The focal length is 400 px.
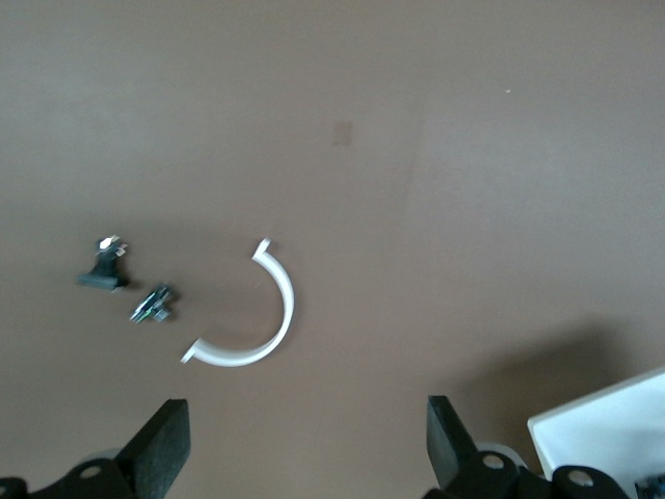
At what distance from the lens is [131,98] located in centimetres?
49.6

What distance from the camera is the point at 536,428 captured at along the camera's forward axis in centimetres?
41.3

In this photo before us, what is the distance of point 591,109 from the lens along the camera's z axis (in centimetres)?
51.0

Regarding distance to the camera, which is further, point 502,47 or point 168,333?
point 168,333

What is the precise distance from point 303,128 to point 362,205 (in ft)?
0.40

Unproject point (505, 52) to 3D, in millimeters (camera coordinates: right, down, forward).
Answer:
(211, -251, 497)

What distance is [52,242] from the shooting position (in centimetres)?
52.3

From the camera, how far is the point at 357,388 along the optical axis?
1.855 ft

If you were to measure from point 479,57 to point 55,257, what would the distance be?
603 mm

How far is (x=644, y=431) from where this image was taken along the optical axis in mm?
416

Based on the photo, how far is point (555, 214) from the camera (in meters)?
0.53

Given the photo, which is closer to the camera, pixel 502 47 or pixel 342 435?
pixel 502 47

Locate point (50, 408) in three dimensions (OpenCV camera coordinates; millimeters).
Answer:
(-400, 216, 560)

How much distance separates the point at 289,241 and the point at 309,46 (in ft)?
0.80

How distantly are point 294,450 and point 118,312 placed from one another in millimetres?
313

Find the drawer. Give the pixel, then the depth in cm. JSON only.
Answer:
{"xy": [608, 436], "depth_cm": 41.6}

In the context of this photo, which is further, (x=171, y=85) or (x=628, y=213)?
(x=628, y=213)

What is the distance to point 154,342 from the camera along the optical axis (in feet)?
1.80
